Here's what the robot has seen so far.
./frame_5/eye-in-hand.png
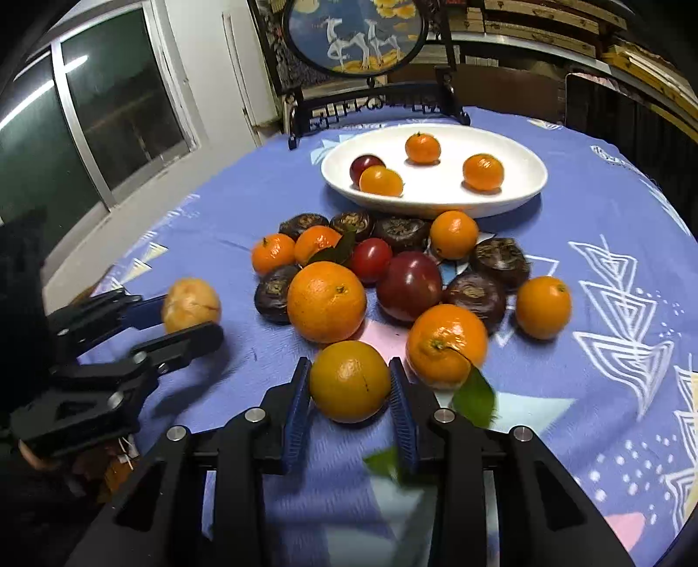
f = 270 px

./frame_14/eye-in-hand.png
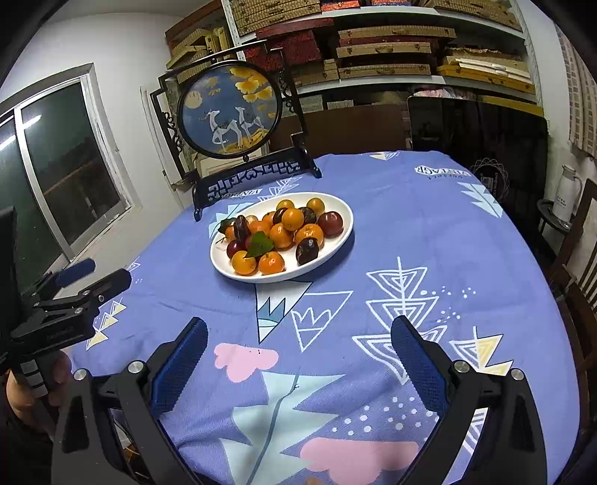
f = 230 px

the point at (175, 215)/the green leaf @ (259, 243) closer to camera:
The green leaf @ (259, 243).
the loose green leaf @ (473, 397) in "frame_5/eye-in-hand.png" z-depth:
11 centimeters.
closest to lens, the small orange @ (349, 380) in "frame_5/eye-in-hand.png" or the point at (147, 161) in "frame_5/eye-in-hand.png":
The small orange @ (349, 380) in "frame_5/eye-in-hand.png".
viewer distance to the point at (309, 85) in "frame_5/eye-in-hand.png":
122 centimeters.
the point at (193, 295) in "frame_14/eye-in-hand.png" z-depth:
36 centimeters.
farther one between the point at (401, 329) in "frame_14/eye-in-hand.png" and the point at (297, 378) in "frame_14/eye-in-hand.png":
The point at (297, 378) in "frame_14/eye-in-hand.png".
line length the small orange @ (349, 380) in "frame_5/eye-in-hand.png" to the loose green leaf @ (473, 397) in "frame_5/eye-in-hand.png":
6 centimeters.
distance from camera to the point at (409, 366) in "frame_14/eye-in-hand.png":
9 centimeters.
